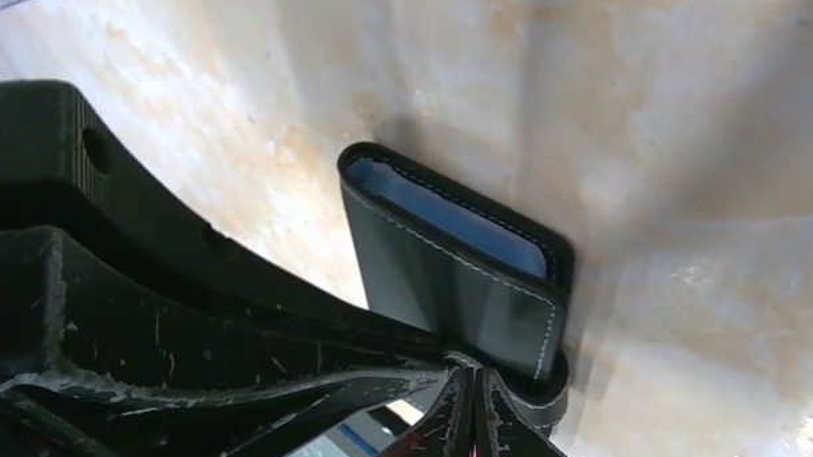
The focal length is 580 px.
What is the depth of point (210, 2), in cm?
17.4
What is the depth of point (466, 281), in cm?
15.1
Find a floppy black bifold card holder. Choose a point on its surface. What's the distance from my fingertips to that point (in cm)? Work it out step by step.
Where the fingertips would meet: at (475, 379), depth ≈ 14.9 cm
Floppy black bifold card holder: at (464, 265), depth ≈ 14.6 cm
Ahead = object depth - fingertip depth = 14.6 - 14.9 = -0.3 cm
Right of the fingertips ≈ -0.3 cm
Down from the fingertips ≈ -2.9 cm
Total distance = √(ahead² + right² + down²) = √((-0.3)² + (-0.3)² + (-2.9)²) = 2.9 cm
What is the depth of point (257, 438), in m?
0.15
